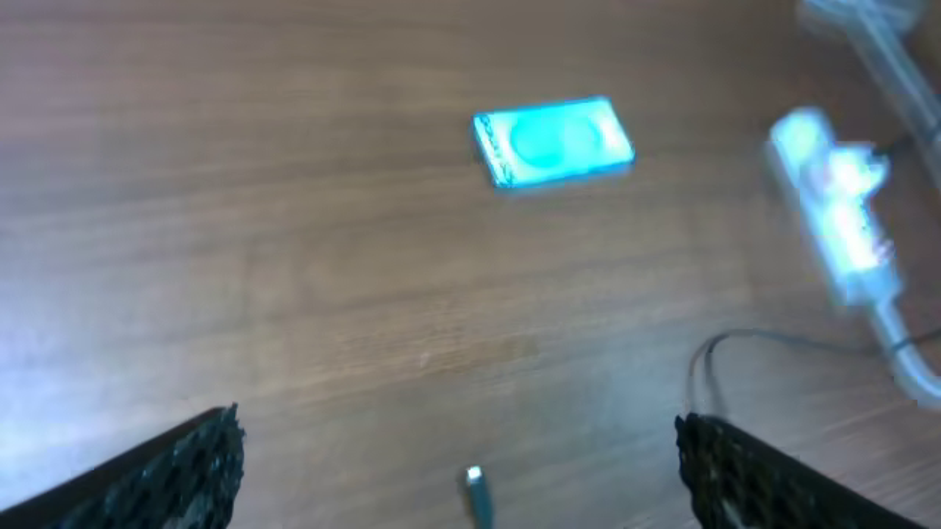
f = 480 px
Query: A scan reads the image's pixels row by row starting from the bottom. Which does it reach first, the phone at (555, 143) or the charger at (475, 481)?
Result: the charger
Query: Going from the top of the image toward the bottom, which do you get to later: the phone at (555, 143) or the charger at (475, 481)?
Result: the charger
